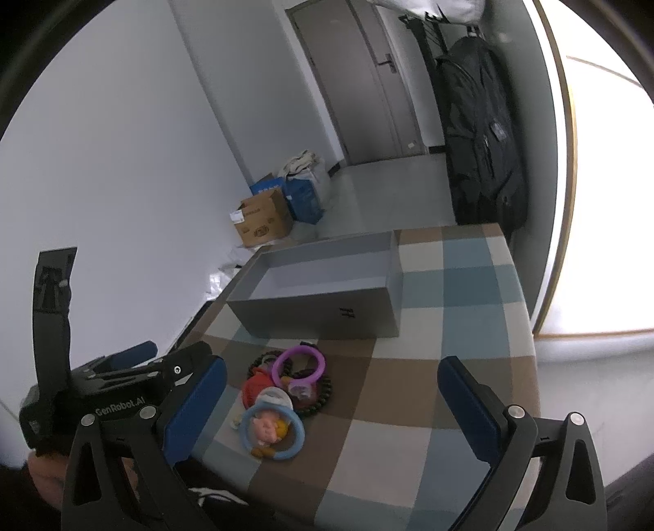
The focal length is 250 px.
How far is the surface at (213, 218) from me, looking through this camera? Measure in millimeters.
Roughly 1170mm
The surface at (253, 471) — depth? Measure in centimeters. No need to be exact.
Roughly 16cm
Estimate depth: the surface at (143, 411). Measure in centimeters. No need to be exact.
Roughly 6cm
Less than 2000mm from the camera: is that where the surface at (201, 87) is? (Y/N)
Y
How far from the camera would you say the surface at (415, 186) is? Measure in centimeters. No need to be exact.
Roughly 158cm
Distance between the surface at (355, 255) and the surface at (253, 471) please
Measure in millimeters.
Roughly 253mm
